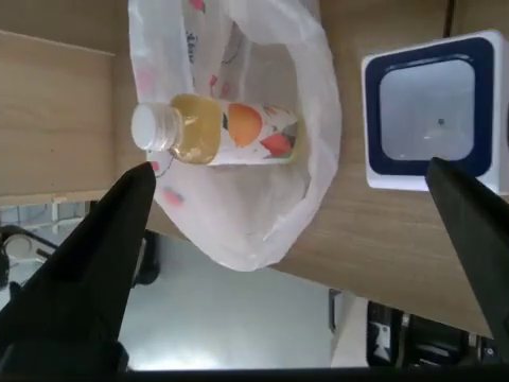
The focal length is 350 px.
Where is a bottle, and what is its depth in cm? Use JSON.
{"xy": [214, 132], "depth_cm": 30.1}
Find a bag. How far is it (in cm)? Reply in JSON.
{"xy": [238, 51], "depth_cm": 40.7}
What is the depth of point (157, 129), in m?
0.269
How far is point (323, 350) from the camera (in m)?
1.270
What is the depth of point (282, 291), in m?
1.374
